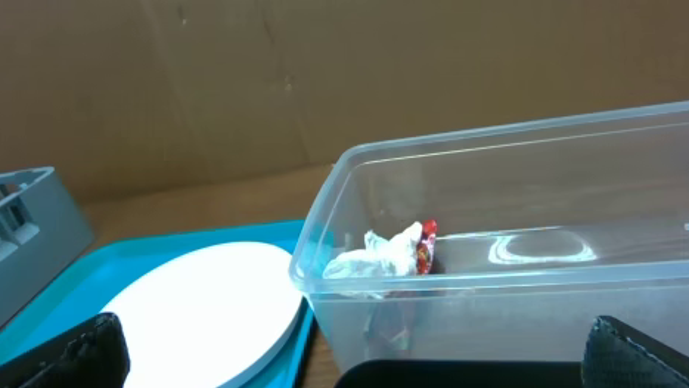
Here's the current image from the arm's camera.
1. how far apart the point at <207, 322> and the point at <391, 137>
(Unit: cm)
Roughly 32.1 cm
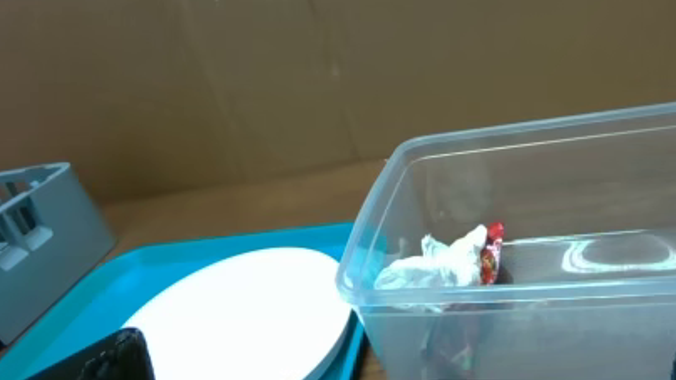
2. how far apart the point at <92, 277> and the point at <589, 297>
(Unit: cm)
Roughly 47.2 cm
